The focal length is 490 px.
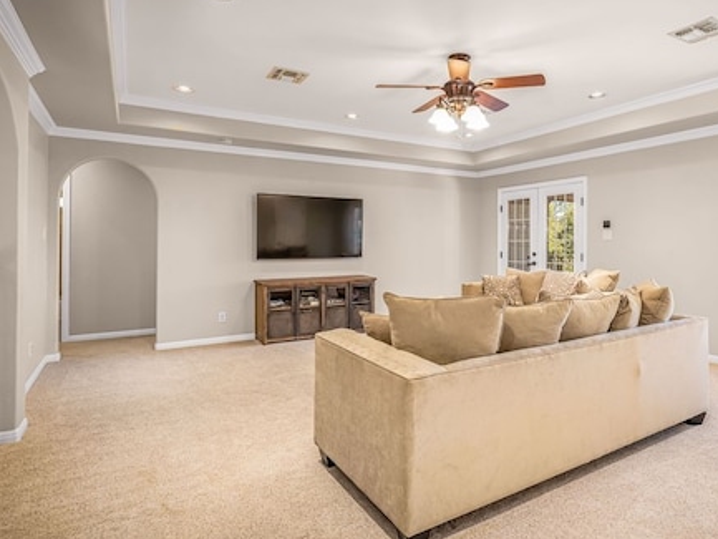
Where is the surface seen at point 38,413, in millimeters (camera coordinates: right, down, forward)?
(-2201, 1001, 3752)

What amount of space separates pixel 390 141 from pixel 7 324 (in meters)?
4.42

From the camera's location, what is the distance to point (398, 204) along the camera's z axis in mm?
7146

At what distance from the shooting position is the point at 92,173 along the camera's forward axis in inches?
257

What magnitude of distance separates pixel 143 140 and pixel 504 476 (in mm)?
5157

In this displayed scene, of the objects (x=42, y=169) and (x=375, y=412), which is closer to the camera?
(x=375, y=412)

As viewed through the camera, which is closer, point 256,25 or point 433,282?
point 256,25

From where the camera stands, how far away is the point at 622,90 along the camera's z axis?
4.15 metres

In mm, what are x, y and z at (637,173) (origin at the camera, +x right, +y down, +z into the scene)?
(3171, -1095, 5119)

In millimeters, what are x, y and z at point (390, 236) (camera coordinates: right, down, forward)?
(496, -494, 7114)

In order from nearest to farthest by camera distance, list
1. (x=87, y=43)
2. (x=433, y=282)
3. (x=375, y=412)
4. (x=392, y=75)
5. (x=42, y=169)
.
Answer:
1. (x=375, y=412)
2. (x=87, y=43)
3. (x=392, y=75)
4. (x=42, y=169)
5. (x=433, y=282)

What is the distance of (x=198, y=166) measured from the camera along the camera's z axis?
234 inches

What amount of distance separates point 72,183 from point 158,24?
383cm

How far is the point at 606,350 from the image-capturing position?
2.46m

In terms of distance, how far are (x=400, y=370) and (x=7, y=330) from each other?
8.28 ft

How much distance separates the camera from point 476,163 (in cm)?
691

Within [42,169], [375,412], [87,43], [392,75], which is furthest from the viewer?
[42,169]

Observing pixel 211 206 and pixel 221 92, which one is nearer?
pixel 221 92

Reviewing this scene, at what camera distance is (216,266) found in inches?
239

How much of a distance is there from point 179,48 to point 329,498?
3.22 meters

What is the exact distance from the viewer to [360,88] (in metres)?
4.42

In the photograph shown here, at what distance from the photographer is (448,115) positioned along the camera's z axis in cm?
353

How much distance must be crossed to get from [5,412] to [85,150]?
3124mm
